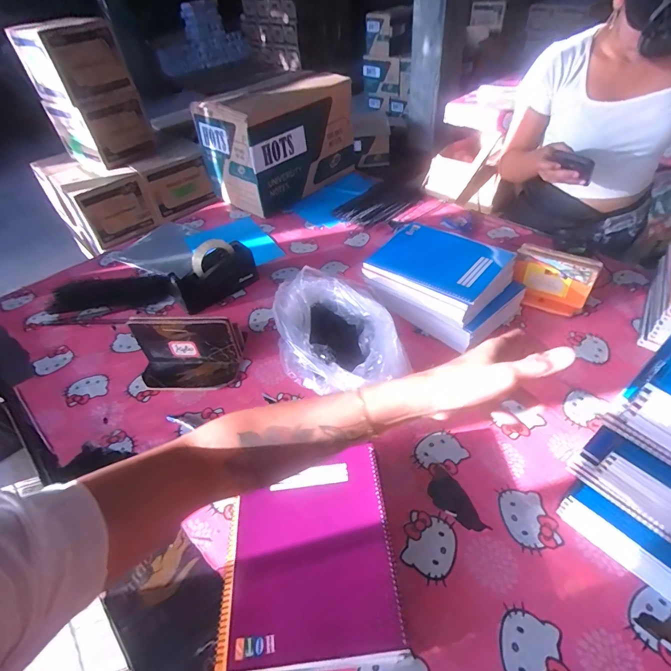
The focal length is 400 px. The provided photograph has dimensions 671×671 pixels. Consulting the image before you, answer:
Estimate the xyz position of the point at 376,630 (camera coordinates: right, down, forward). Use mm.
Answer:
(46, 329, 442)

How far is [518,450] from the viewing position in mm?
647

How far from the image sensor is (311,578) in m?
0.477

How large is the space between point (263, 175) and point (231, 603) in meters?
1.112

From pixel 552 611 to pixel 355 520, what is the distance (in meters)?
0.261

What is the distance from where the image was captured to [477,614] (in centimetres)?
49.4

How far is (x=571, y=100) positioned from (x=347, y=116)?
730 millimetres

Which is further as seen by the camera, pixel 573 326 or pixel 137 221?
pixel 137 221

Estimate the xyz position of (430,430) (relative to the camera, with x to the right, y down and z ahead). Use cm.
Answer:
(16.2, 16.2, 68.1)

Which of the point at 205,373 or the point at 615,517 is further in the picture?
the point at 205,373

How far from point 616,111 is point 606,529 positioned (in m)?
0.923

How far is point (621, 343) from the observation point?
78.9 centimetres

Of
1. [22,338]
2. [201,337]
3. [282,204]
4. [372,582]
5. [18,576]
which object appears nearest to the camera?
[18,576]

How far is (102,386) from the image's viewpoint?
2.696 feet

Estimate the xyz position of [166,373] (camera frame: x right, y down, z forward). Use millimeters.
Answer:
(-354, 80, 831)

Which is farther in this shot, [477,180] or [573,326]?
[477,180]

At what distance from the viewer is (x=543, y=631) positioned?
0.476 meters

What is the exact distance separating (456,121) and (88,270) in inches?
82.55

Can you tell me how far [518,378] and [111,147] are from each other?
2.640m

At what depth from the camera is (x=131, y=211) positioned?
2227 mm

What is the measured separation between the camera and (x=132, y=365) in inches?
33.69

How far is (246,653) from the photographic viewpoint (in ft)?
1.431

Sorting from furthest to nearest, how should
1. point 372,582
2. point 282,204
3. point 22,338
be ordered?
point 282,204
point 22,338
point 372,582
